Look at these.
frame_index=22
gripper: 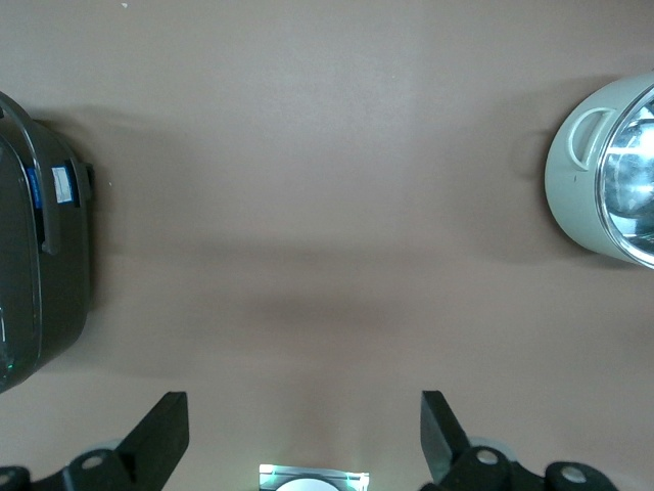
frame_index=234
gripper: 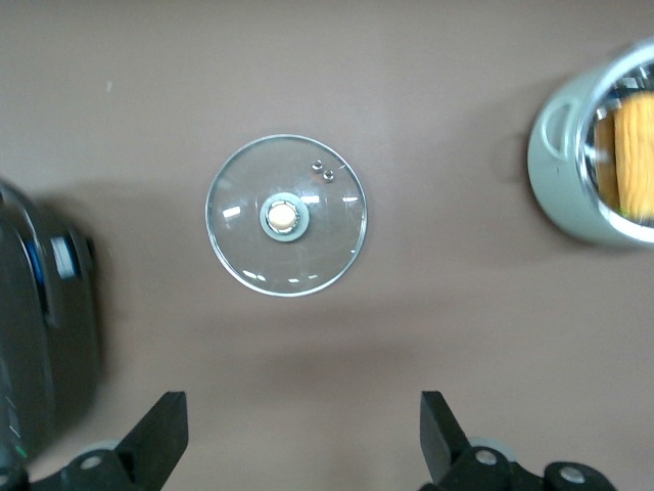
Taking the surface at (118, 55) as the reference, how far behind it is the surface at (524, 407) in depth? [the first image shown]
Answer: That's about 0.120 m.
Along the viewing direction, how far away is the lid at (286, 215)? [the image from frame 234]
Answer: Estimated at 0.543 m.
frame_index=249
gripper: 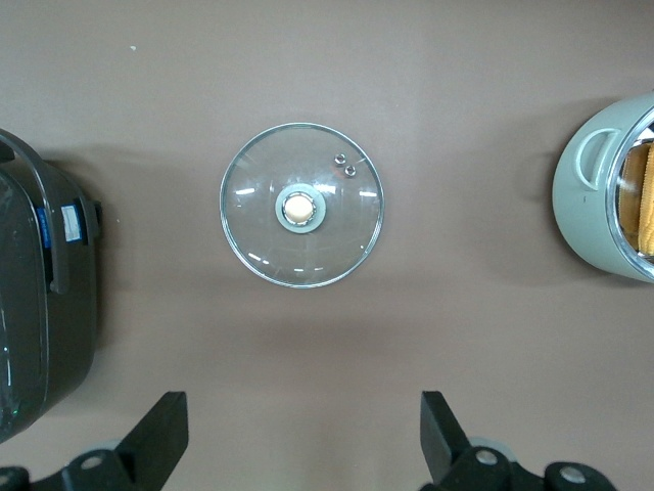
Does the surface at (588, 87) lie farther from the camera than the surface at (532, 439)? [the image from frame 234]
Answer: no
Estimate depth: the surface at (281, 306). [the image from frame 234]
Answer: I'd estimate 0.609 m.
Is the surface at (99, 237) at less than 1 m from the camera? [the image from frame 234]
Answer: yes
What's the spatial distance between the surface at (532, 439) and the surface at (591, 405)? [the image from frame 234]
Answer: Approximately 0.106 m.
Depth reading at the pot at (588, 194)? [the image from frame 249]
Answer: The pot at (588, 194) sits about 0.489 m away.
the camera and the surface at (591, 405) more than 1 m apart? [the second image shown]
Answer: no
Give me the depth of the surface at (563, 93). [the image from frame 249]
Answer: 0.558 m, roughly.
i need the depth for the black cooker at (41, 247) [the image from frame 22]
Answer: About 0.460 m.
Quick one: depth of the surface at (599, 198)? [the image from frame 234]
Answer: Its depth is about 0.477 m.
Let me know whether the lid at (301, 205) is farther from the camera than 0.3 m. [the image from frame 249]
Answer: yes
